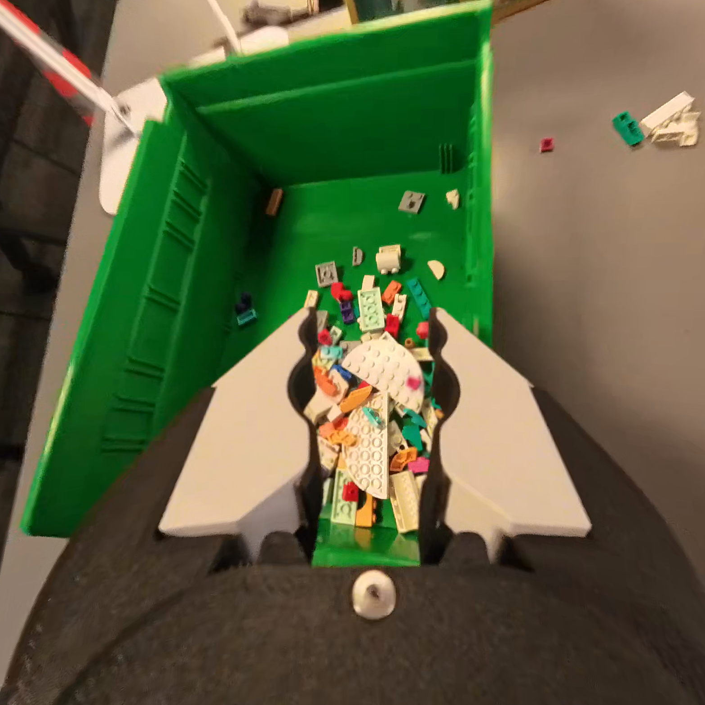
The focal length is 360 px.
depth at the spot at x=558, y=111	262 millimetres
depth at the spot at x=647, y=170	230 millimetres
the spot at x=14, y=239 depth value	1370 millimetres
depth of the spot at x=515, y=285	240 millimetres
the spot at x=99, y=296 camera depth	213 millimetres
